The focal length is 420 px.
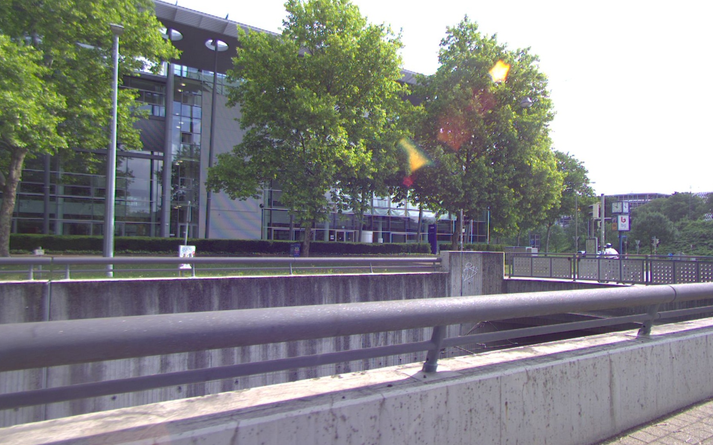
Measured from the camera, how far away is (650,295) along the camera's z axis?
11.4m

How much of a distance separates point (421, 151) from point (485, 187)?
4.88m

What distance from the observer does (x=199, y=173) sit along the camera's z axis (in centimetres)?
4432

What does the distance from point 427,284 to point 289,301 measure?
423 centimetres

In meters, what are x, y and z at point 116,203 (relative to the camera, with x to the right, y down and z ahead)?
(-22.13, -1.63, 38.89)

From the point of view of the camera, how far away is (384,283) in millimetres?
11345

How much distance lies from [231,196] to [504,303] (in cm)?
3383

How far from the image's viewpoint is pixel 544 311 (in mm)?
13229

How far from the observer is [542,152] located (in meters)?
30.9

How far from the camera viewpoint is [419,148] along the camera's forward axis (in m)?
25.3

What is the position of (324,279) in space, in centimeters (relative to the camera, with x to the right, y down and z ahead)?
(-80, 137, 1045)

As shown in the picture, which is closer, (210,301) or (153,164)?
(210,301)

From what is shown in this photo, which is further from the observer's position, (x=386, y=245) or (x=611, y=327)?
(x=386, y=245)

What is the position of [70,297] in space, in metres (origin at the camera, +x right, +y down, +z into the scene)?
(-5.30, 1.35, 7.78)

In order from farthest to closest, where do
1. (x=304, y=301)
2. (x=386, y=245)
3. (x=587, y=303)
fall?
(x=386, y=245) > (x=587, y=303) > (x=304, y=301)

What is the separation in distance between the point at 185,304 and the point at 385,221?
175ft

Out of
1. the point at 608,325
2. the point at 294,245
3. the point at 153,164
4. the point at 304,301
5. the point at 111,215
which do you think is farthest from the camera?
the point at 111,215

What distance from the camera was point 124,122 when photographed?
18.5 m

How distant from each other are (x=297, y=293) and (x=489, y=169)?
66.3ft

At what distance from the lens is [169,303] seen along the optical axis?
862cm

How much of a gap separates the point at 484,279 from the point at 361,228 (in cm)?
3842

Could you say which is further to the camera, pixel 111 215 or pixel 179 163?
pixel 111 215

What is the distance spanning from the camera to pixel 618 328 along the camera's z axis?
675 inches
